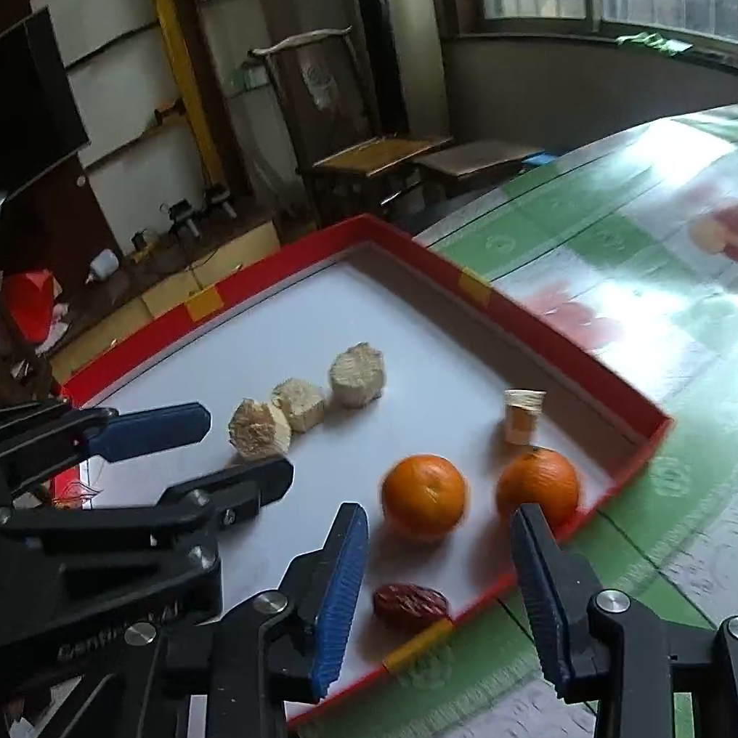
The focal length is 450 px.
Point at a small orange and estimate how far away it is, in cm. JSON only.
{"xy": [422, 492], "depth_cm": 15.8}
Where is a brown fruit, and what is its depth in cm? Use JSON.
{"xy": [410, 607], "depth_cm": 14.1}
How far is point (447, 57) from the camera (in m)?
1.542
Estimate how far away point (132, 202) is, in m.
1.440
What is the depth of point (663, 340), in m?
0.244
